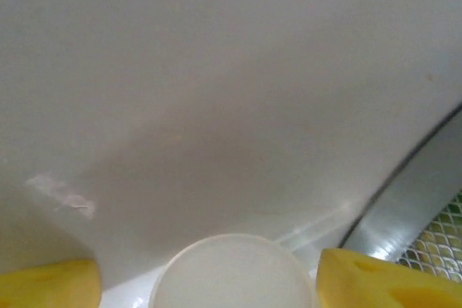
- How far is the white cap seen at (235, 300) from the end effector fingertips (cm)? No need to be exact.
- roughly 2cm
